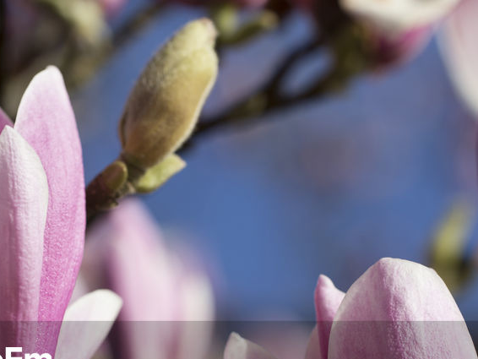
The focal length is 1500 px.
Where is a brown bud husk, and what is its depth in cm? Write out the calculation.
Location: (170, 95)
Endpoints: (133, 165), (209, 19)
Span in pixels = sqrt((209 - 133)**2 + (165 - 19)**2) = 165 px
Actual span ~ 3.4 cm
Depth = focal length * actual span / span in pixels = 1500 * 3.4 / 165 = 30.9 cm
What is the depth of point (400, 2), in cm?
39.8
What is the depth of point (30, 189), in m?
0.27
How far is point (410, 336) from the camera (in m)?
0.27
